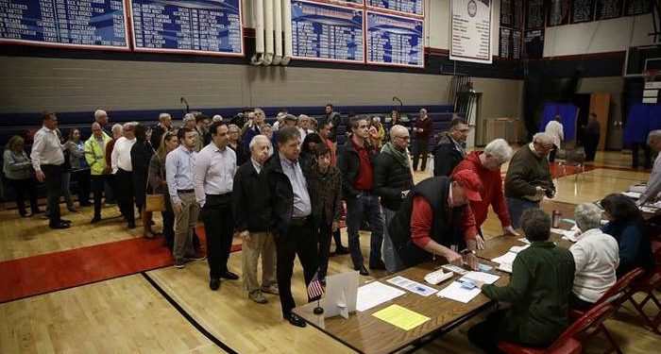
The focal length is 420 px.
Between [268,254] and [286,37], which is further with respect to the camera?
[286,37]

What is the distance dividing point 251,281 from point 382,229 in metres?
1.42

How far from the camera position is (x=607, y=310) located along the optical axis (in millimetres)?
2180

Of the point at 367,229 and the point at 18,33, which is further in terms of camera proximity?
the point at 18,33

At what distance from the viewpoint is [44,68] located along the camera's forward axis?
7.24 meters

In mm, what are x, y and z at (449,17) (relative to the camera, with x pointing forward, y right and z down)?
(13609, 3864, -5162)

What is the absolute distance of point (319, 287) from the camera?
235 centimetres

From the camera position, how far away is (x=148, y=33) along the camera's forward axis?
802 centimetres

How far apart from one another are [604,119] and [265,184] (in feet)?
48.0

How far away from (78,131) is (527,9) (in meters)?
15.6

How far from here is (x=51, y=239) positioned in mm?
5449

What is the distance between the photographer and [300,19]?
9914mm

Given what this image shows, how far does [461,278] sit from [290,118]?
3.93 metres

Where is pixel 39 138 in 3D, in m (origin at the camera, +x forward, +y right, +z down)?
(5.60, -3.88, -0.52)

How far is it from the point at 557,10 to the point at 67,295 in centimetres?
1696

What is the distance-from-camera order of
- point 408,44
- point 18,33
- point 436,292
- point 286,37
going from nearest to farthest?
point 436,292
point 18,33
point 286,37
point 408,44

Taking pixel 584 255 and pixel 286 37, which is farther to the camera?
pixel 286 37

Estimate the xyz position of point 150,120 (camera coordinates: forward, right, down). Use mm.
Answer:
(8141, -3481, -1096)

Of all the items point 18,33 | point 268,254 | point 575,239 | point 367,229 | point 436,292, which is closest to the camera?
point 436,292

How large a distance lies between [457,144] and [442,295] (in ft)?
7.81

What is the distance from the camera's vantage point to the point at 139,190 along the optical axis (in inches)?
213

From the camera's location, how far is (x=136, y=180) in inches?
210

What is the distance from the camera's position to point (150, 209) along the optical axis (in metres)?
4.66
